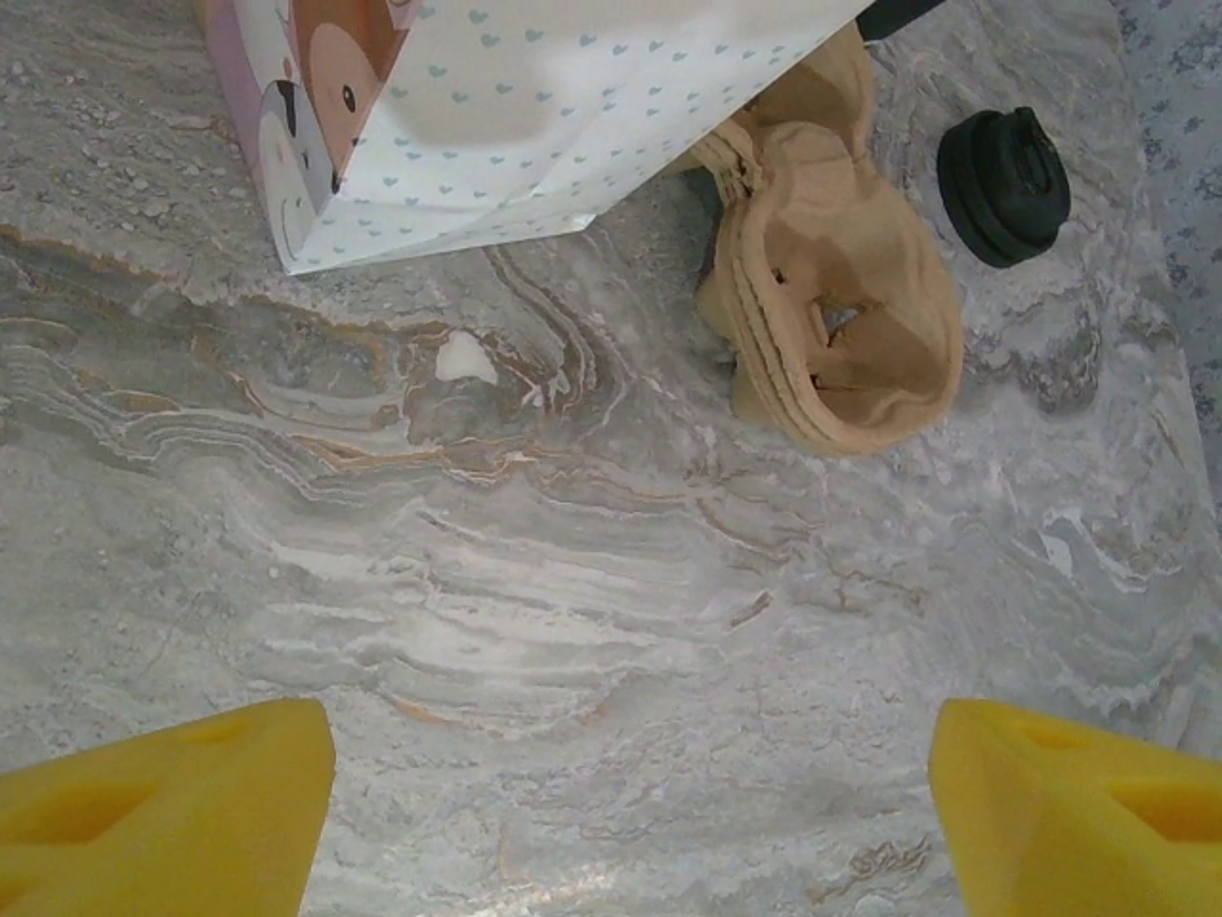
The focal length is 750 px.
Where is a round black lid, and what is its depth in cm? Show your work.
Pixel: (1003, 186)
Endpoints: (974, 113), (1032, 257)
Size in the image = sqrt((1032 - 974)**2 + (257 - 113)**2) = 155 px
True size ~ 8.7 cm
Depth = focal length * true size / size in the image = 750 * 8.7 / 155 = 42.1 cm
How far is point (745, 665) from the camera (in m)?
0.295
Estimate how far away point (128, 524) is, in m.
0.193
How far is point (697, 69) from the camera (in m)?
0.172
